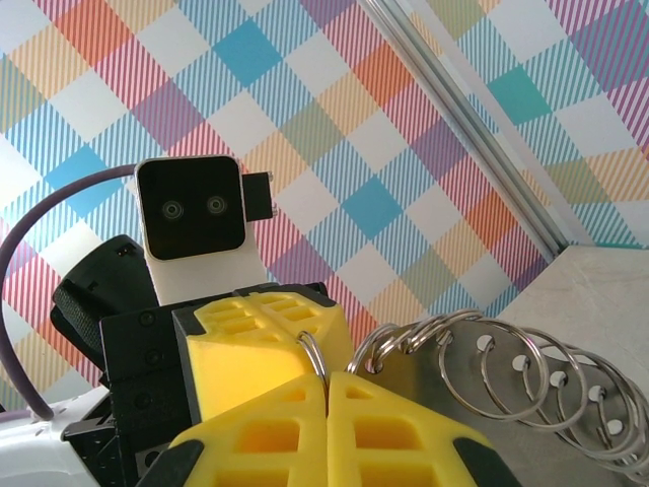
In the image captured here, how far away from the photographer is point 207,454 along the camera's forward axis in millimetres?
61

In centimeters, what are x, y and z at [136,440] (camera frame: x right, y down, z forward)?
(-7.1, 7.5, 15.2)

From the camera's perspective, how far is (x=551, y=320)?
0.623 m

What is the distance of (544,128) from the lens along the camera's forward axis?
63.5cm

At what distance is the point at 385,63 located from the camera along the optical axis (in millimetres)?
735

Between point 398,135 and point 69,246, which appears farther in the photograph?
point 398,135

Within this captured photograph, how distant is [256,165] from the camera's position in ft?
2.290

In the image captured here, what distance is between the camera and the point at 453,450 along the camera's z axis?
2.36 inches

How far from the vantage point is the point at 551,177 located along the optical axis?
2.293ft

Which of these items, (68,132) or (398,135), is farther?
(398,135)

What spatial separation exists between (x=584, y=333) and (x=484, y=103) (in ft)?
1.355

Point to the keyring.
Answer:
[477, 392]

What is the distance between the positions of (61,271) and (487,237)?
2.530 ft

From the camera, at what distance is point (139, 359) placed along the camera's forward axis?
0.153 metres

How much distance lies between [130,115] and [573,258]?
0.809m

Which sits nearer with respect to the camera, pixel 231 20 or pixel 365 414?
pixel 365 414

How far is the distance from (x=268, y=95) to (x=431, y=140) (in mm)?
315

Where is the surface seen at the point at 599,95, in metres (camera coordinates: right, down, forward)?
(0.370, -0.197, 0.522)
